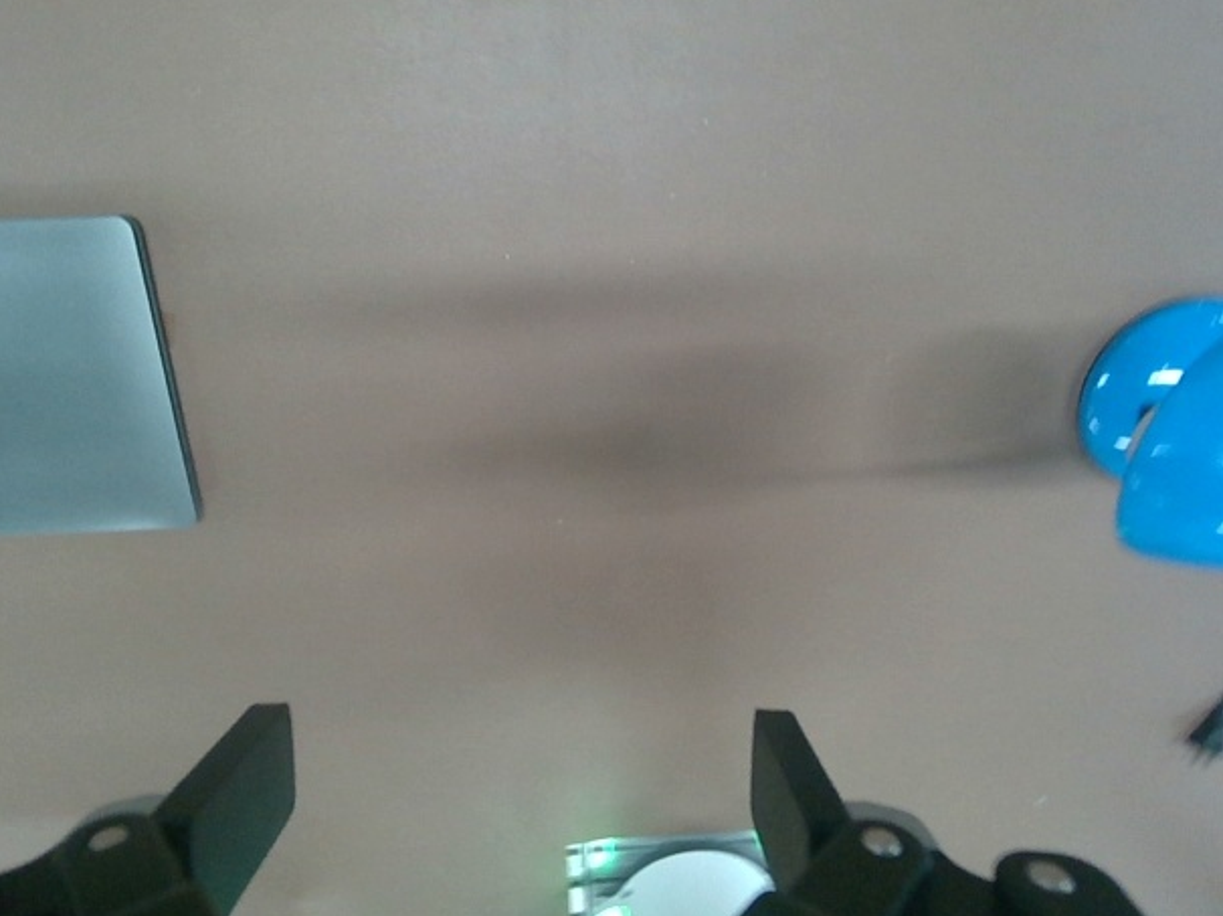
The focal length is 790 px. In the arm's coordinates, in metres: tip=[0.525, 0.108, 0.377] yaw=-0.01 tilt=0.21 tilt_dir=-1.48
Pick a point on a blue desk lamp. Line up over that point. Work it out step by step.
Blue desk lamp: at (1165, 429)
Spot straight below the gripper: (547, 350)
Offset right in the image ≈ 0.267 m
Offset up in the image ≈ 0.005 m (measured in the arm's xy plane; from this camera angle, the point appears below the landing spot)
Image right, in the arm's axes = (cos(yaw), sin(yaw)) = (cos(-0.01), sin(-0.01)) = (1.000, -0.010)
Image up, in the arm's axes = (-sin(yaw), cos(yaw)) = (0.010, 1.000)
Move = offset right · image right + offset up · image up = 0.267 · (1.000, -0.010) + 0.005 · (0.010, 1.000) = (0.267, 0.002) m
Target = tip + move = (0.525, 0.108) + (0.267, 0.002) = (0.792, 0.110) m
Length of the move = √(0.267² + 0.002²) = 0.267 m
Already lined up (within 0.02 m)? 0.267 ≥ 0.02, so no
